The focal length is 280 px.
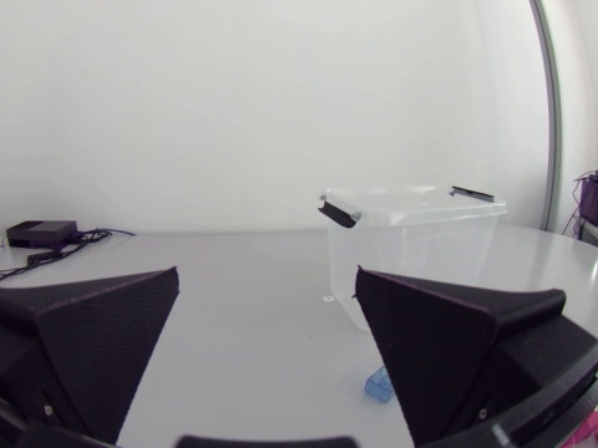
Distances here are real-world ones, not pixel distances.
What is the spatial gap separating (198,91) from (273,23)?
0.293 m

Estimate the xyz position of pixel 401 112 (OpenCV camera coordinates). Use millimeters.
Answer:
(328, -338, 791)

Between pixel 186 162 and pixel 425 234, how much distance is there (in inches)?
24.86

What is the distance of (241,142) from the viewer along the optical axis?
73.1cm

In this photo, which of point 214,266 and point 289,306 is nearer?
point 289,306

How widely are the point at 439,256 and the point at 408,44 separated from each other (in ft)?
2.430

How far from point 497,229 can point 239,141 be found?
2.977 feet

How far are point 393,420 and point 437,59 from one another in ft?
3.273

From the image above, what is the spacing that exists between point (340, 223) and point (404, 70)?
0.694 meters

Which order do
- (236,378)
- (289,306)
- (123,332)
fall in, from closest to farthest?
(123,332)
(236,378)
(289,306)

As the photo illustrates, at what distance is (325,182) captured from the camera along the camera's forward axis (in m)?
0.807

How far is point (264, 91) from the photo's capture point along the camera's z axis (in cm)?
70.2

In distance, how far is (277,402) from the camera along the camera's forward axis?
25.1 centimetres

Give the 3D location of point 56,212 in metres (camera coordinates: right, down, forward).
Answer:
(-0.774, -0.022, 0.663)

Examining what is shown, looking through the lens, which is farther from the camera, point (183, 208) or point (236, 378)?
point (183, 208)

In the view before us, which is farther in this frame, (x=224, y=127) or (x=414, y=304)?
(x=224, y=127)

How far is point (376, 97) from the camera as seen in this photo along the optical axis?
2.506ft

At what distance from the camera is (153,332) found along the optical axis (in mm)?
79

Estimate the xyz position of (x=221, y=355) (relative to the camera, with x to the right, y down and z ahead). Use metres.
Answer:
(-0.092, 0.166, 0.317)

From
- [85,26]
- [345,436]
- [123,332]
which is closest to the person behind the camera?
[123,332]

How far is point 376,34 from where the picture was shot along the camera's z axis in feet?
2.312

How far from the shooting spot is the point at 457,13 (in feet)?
2.364

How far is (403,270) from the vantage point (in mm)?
344
